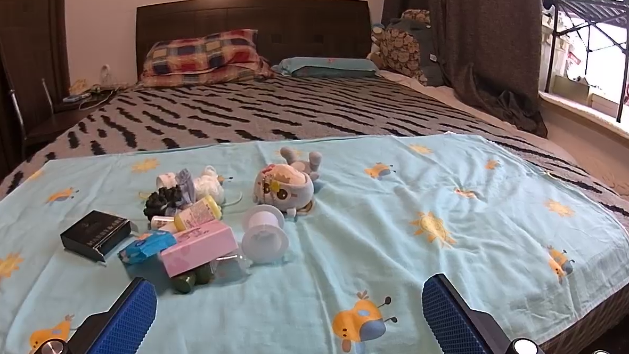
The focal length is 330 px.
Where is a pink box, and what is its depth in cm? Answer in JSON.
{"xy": [209, 241], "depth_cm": 30.2}
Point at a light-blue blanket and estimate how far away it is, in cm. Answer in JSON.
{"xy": [301, 340], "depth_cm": 24.6}
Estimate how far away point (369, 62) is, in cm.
170.1
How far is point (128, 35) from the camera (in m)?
1.718
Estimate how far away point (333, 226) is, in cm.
38.2
